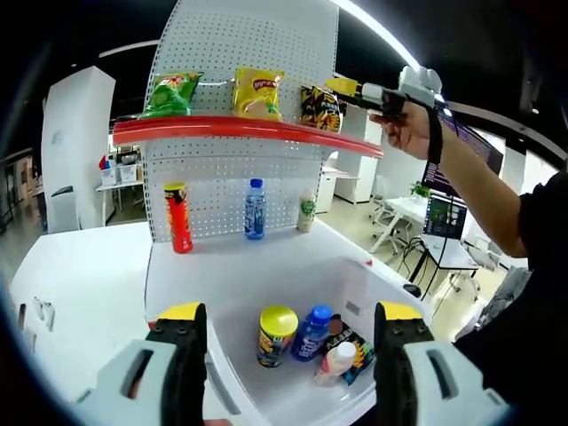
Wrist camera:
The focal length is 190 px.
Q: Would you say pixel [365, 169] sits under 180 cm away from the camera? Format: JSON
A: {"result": false}
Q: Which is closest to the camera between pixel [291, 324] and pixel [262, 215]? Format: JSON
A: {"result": "pixel [291, 324]"}
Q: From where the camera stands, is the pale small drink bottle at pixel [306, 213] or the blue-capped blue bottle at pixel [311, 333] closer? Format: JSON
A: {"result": "blue-capped blue bottle"}
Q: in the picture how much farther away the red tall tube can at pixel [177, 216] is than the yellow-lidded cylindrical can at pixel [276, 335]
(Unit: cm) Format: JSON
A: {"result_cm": 18.4}
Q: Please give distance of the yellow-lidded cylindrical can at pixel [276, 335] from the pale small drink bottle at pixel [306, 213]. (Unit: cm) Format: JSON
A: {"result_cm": 50.2}
